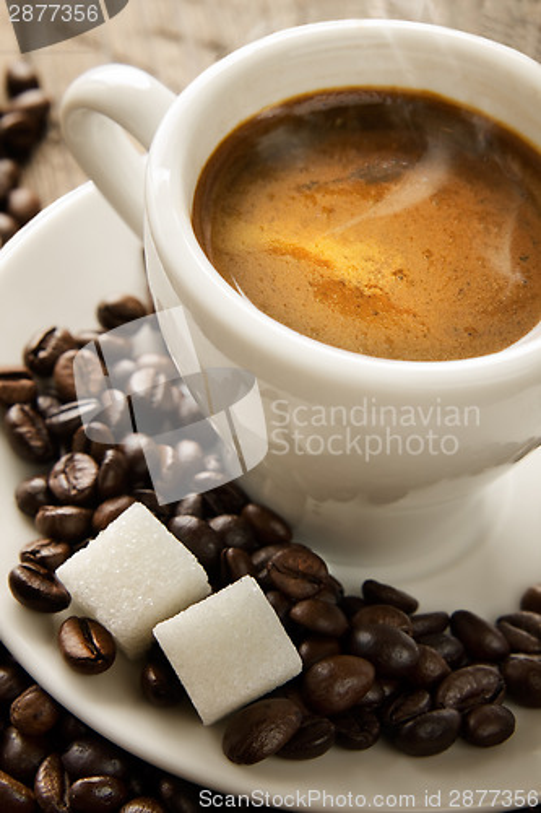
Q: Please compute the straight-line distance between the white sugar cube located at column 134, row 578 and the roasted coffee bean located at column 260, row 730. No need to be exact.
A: About 3cm.
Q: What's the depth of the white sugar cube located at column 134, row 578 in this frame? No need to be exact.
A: The camera is 21cm from the white sugar cube located at column 134, row 578.
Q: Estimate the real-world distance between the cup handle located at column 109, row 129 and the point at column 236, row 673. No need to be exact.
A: I'd say 8cm.
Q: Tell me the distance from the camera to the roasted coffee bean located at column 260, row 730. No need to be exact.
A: 20cm.
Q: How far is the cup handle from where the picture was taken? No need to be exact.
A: Its depth is about 22cm.
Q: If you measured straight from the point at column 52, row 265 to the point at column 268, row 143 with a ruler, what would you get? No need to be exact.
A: About 4cm, straight-line.
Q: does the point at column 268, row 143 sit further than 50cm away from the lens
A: nope
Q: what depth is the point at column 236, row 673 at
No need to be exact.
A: Maybe 20cm.
